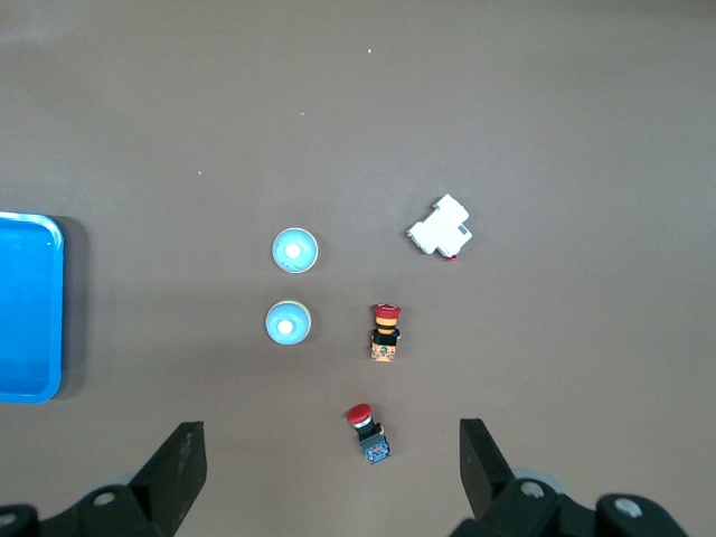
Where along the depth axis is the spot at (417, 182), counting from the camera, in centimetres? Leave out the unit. 61.9
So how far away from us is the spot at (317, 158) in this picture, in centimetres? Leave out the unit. 61.3
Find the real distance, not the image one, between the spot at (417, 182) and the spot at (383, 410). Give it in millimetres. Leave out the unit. 337
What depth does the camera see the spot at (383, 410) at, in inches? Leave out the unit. 25.3
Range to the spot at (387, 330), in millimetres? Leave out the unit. 608
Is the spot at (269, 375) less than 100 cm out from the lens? Yes.
